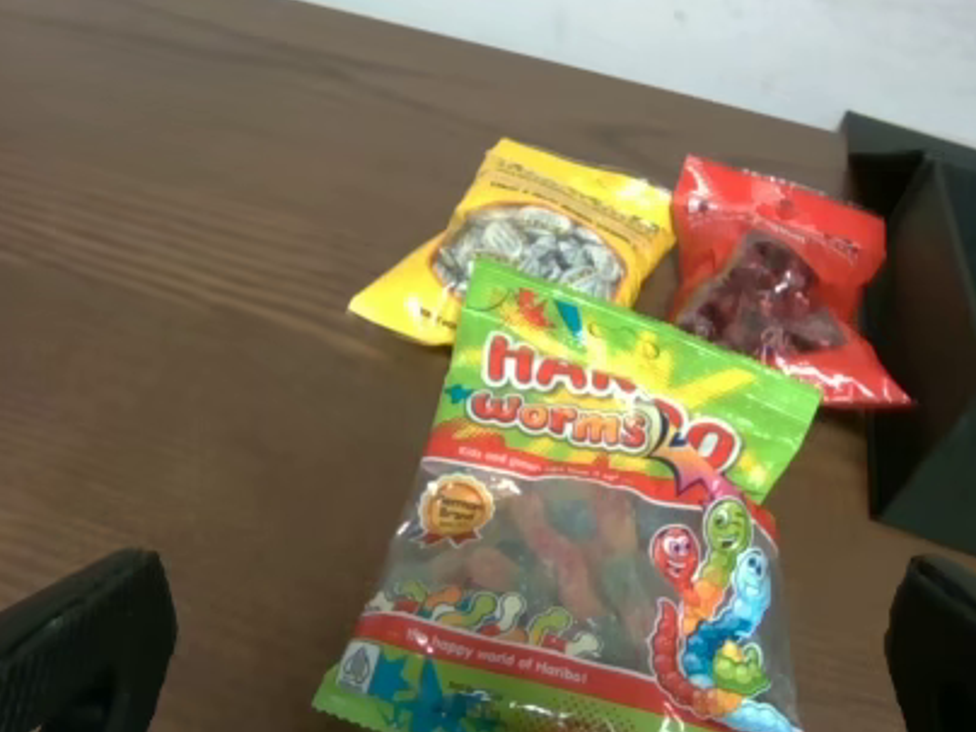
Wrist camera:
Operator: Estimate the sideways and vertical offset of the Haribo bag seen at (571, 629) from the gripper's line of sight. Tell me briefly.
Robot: About 0.6in right and 4.4in down.
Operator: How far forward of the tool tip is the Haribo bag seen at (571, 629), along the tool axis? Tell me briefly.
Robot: Estimated 3.8in.
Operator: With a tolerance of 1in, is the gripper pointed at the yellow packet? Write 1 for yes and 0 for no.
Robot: 0
